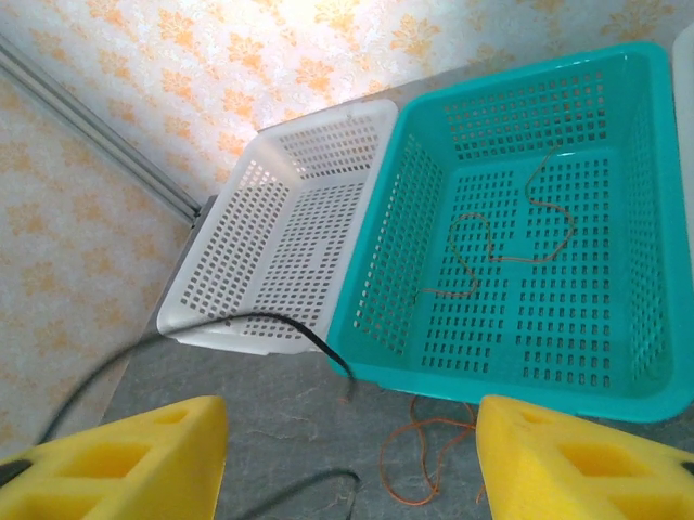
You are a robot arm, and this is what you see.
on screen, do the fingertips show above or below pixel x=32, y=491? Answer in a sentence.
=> In the camera image, the fingertips are above pixel x=32, y=491.
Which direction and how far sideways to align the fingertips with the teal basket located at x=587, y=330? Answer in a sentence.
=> To line the gripper up with the teal basket, it needs to move 8 inches to the right.
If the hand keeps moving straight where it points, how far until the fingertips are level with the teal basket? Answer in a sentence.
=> The forward offset of the teal basket from the gripper's fingertips along the tool axis is 9 inches.
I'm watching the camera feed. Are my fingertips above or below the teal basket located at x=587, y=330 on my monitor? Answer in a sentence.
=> In the photo, the fingertips are below the teal basket located at x=587, y=330.
